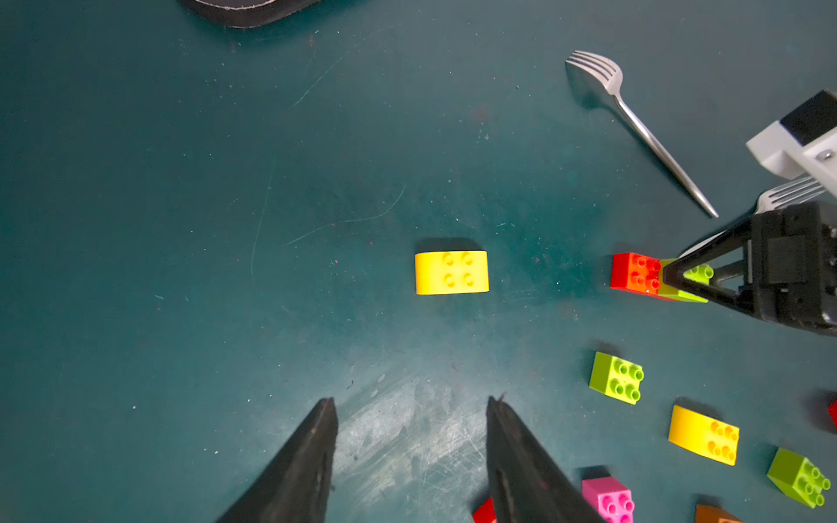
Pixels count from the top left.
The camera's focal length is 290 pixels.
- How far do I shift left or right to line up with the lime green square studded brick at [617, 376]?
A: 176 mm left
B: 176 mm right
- B
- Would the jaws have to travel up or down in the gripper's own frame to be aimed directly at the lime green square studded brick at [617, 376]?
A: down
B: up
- A
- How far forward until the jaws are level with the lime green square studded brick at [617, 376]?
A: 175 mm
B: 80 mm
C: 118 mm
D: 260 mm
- C
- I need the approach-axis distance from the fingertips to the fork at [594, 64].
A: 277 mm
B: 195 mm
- A
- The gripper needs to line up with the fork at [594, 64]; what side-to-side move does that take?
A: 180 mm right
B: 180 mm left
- A
